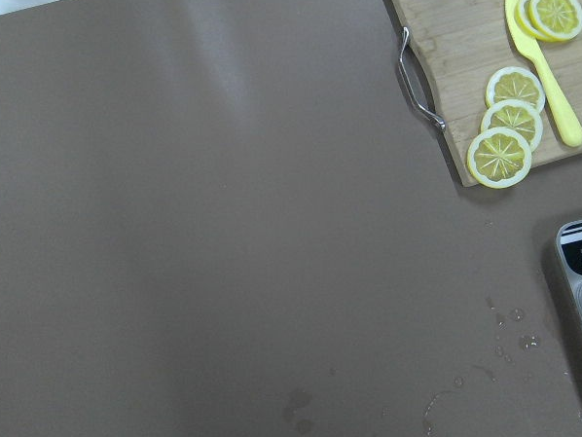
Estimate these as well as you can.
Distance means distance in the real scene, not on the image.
Measured point to point, the point at column 105, row 259 and the point at column 143, row 171 are 9.3 cm apart.
As far as I can tell, the point at column 477, row 159 is 42.5 cm from the camera.
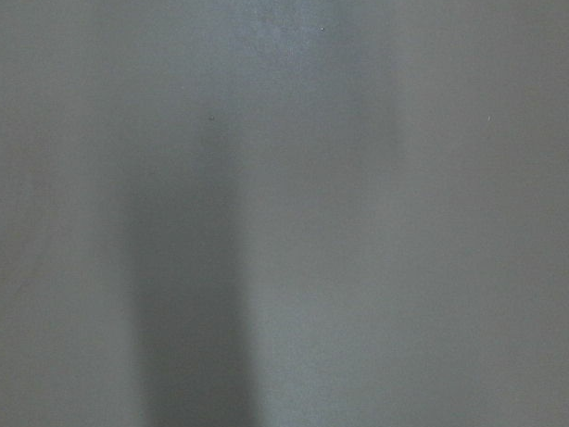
Measured point to point, the point at column 323, row 89 and the point at column 55, row 91 are 23.0 cm apart.
As far as I can tell, the point at column 55, row 91 is 36.7 cm from the camera.
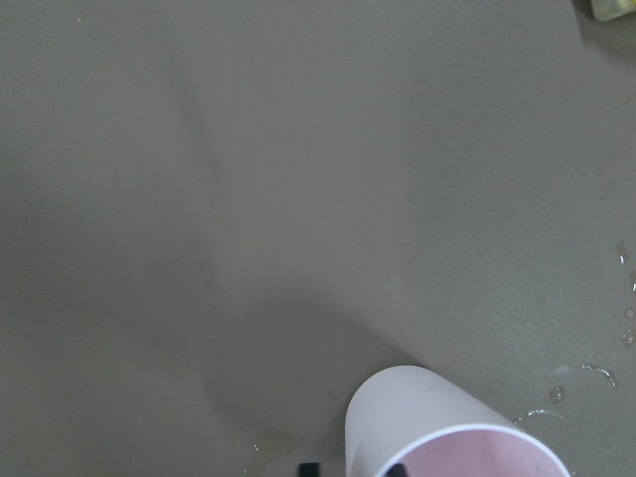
Measured point to point, the point at column 544, row 156 and the point at column 389, row 255 are 9.0 cm apart.
As far as I can tell, the point at column 121, row 234 is 20.9 cm from the camera.
